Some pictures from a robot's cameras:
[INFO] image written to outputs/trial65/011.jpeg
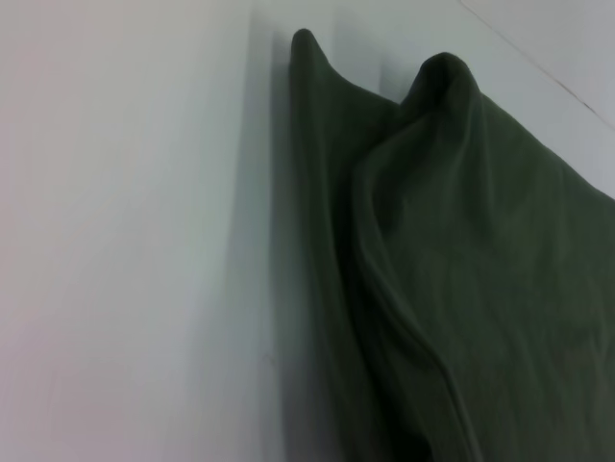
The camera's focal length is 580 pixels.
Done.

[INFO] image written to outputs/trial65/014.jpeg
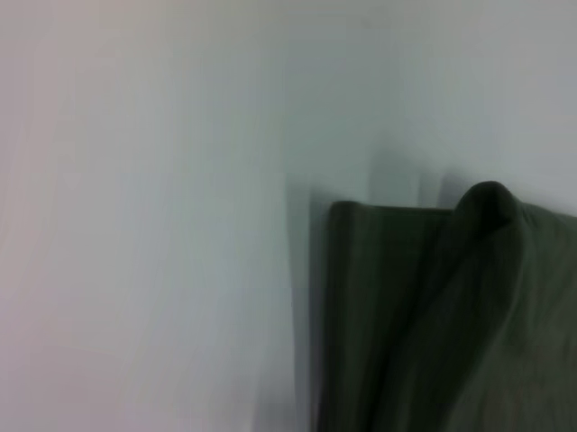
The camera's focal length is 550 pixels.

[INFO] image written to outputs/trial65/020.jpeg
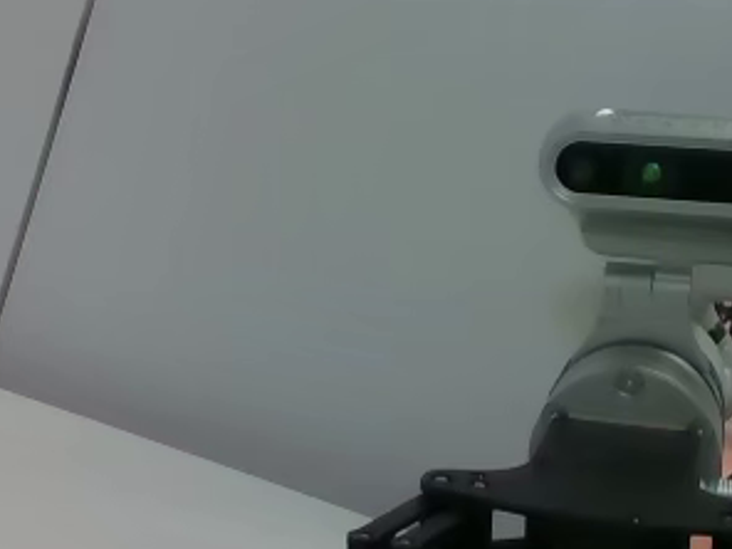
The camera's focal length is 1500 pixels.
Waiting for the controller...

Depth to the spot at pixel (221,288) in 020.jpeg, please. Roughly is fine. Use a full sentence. The distance from the camera to the spot at pixel (221,288) in 020.jpeg is 87 centimetres.
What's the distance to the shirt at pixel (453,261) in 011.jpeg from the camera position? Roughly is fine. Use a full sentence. The shirt at pixel (453,261) in 011.jpeg lies at roughly 26 centimetres from the camera.
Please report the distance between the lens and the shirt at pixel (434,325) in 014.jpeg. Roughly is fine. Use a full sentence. The distance between the lens and the shirt at pixel (434,325) in 014.jpeg is 21 centimetres.
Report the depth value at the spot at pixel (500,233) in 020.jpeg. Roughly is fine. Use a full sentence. The camera sees the spot at pixel (500,233) in 020.jpeg at a depth of 85 centimetres.
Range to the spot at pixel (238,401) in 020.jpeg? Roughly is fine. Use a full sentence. The range from the camera to the spot at pixel (238,401) in 020.jpeg is 87 centimetres.
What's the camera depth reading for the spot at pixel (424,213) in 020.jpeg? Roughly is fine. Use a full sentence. The spot at pixel (424,213) in 020.jpeg has a depth from the camera of 85 centimetres.
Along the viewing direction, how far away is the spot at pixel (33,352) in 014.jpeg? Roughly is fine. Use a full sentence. The depth at the spot at pixel (33,352) in 014.jpeg is 14 centimetres.
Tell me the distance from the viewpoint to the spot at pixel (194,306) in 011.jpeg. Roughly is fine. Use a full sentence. The camera sees the spot at pixel (194,306) in 011.jpeg at a depth of 19 centimetres.
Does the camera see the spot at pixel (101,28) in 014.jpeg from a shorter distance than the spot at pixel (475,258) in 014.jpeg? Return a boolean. true
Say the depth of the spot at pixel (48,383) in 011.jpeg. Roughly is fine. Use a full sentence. The z-distance from the camera to the spot at pixel (48,383) in 011.jpeg is 16 centimetres.
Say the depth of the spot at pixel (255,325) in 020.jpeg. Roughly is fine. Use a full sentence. The camera sees the spot at pixel (255,325) in 020.jpeg at a depth of 87 centimetres.
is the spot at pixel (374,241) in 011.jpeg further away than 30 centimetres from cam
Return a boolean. false
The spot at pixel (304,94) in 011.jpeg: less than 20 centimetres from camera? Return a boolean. false
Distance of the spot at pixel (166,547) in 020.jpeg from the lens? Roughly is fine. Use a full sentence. The estimated depth of the spot at pixel (166,547) in 020.jpeg from the camera is 67 centimetres.
